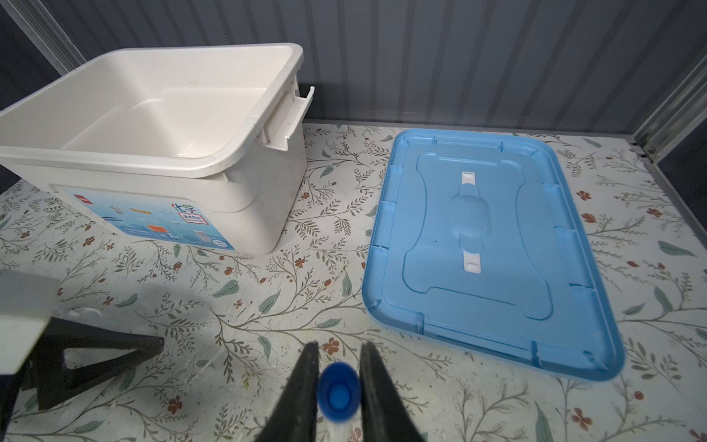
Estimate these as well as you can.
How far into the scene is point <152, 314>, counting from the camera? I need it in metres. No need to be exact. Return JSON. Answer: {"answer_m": 0.31}
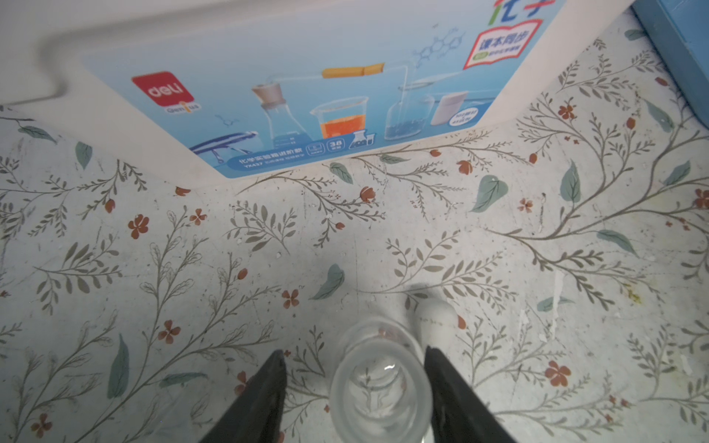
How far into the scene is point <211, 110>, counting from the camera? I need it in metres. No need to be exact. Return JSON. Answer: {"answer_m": 0.11}
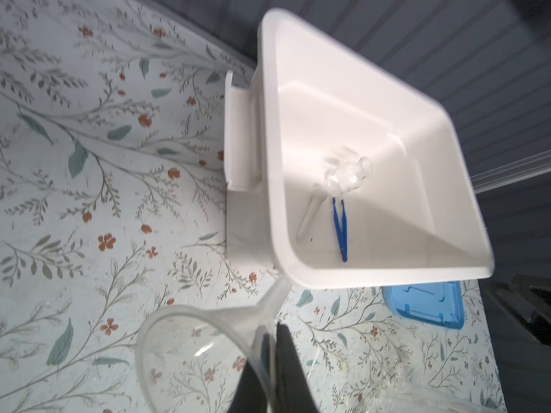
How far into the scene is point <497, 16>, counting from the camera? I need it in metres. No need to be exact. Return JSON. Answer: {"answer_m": 0.36}
